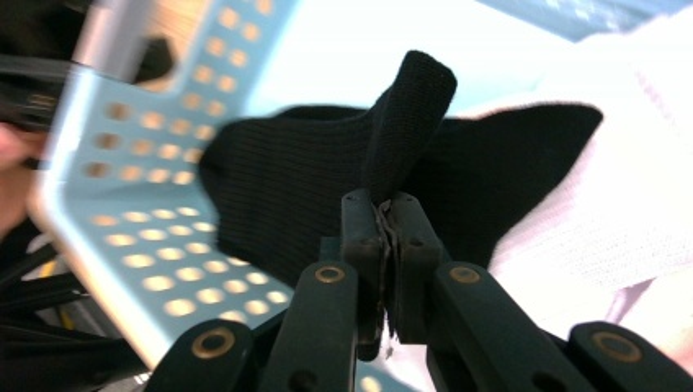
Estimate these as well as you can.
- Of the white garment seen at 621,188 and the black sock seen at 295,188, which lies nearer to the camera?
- the white garment
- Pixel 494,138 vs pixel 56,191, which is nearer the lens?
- pixel 494,138
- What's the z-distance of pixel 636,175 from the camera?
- approx. 115 millimeters
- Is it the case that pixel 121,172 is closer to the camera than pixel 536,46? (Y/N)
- N
